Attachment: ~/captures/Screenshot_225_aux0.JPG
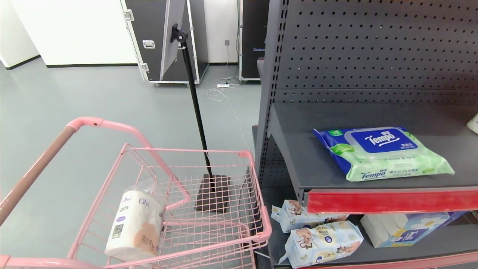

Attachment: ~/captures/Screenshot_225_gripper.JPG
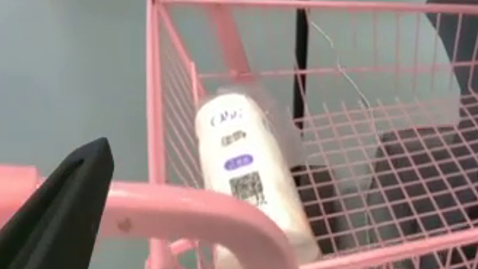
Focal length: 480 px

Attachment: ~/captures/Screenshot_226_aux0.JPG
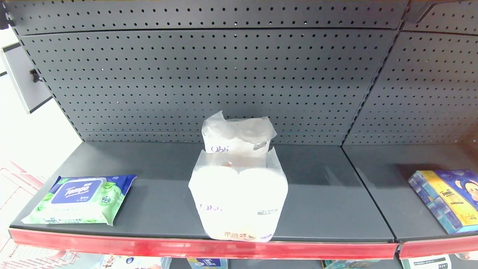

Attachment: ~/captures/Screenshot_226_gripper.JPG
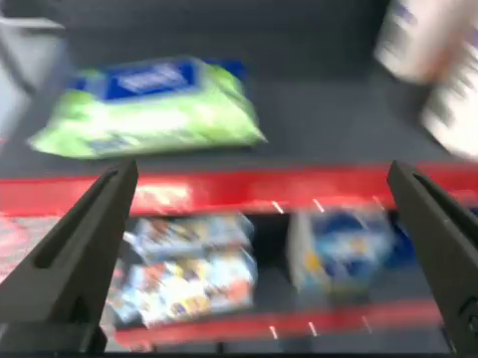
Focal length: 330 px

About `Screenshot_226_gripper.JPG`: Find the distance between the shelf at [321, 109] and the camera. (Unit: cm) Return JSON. {"result_cm": 38}
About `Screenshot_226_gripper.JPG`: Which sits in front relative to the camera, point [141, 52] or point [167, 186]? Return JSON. {"result": "point [167, 186]"}
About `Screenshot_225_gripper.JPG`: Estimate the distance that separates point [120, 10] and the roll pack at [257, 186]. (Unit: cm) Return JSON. {"result_cm": 167}
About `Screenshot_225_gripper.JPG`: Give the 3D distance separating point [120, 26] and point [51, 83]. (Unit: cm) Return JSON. {"result_cm": 36}
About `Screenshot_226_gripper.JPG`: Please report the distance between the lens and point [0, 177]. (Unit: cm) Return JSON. {"result_cm": 31}
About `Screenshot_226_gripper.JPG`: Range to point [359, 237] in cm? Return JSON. {"result_cm": 53}
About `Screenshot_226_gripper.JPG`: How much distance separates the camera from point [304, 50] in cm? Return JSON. {"result_cm": 47}
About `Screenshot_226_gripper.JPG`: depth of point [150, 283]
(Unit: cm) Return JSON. {"result_cm": 56}
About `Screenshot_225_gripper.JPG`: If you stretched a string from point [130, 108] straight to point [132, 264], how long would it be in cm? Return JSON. {"result_cm": 56}
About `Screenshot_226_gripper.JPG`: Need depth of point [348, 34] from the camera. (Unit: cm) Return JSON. {"result_cm": 51}
